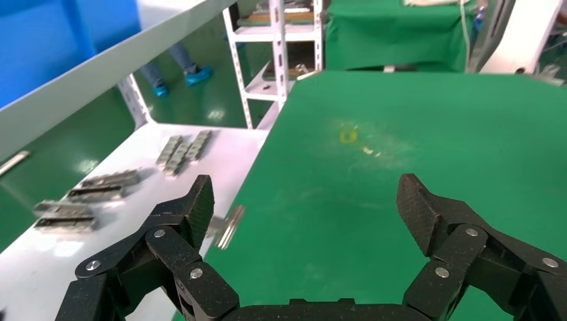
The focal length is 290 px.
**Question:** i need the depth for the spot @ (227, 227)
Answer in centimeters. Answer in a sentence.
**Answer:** The camera is 42.9 centimetres from the spot @ (227, 227).

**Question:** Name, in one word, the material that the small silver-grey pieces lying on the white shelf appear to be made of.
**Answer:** Metal

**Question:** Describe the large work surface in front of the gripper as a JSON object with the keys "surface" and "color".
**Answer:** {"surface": "tabletop", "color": "green"}

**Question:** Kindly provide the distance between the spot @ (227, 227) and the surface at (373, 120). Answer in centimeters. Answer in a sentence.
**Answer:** It comes to 36.0 centimetres.

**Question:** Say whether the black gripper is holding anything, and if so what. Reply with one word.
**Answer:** Nothing

